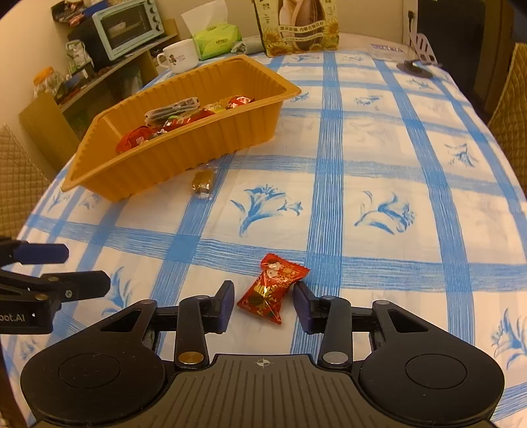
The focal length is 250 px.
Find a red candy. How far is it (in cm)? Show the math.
Location: (262, 299)
Opposite edges: (258, 314), (287, 261)
Span in pixels = √((287 - 258)² + (314 - 261)²) = 60 px
True span ≈ 4.2 cm
Distance = focal length × true span / span in pixels = 250 × 4.2 / 60 = 17.5 cm
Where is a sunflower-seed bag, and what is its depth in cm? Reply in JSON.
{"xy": [291, 25], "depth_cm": 41.9}
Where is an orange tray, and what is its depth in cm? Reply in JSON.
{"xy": [114, 175], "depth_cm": 22.1}
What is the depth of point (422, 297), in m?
0.150
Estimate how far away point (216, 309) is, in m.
0.090
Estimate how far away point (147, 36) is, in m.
0.916
